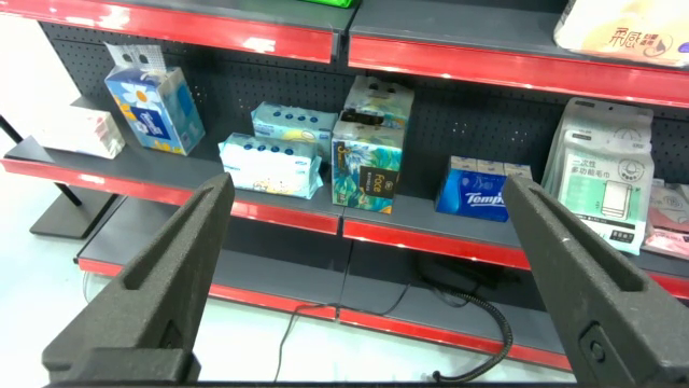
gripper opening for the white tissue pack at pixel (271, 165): 4.4in
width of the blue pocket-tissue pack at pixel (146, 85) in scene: 6.1in
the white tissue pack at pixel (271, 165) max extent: 7.8in
